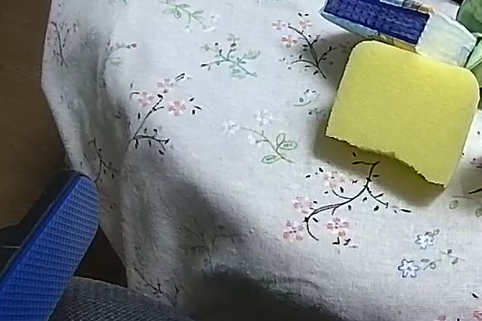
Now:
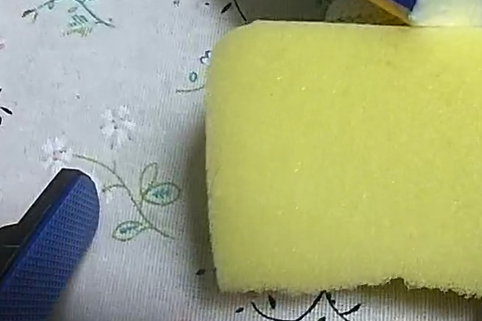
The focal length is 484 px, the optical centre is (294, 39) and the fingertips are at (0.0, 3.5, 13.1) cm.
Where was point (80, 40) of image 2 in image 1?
[238, 80]
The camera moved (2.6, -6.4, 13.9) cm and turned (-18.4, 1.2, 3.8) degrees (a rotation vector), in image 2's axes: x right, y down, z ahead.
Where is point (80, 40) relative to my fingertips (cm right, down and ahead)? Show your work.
Same point in image 1: (238, 80)
Lens distortion: too large to triangulate
Depth by eye ≈ 13.7 cm
Right of the camera ≈ -6.5 cm
Down from the camera ≈ 0.0 cm
From the fingertips = (right, down, depth) - fingertips = (-6.5, 0.0, 13.7) - (0.0, 3.5, 13.1) = (-6.5, -3.5, 0.6) cm
Between the fingers? no
